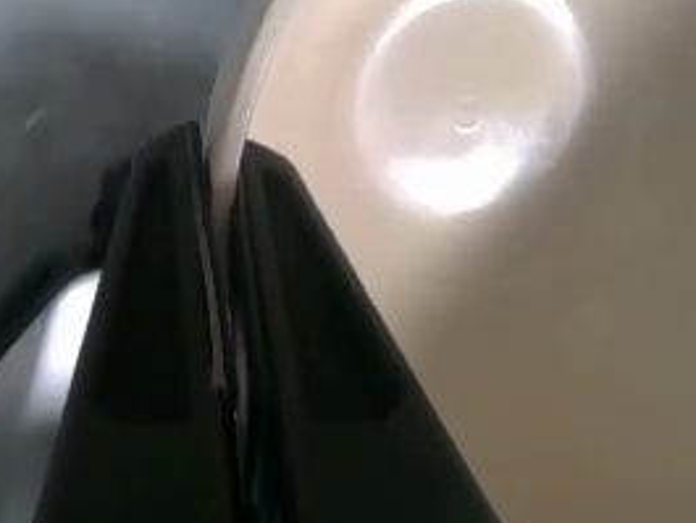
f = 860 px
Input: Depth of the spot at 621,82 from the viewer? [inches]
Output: 8.3 in
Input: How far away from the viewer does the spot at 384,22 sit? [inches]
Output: 7.2 in
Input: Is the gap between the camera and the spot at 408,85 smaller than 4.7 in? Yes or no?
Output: no
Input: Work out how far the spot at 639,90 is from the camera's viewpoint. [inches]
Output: 8.4 in
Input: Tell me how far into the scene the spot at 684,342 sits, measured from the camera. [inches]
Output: 8.5 in
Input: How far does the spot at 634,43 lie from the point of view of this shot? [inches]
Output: 8.2 in
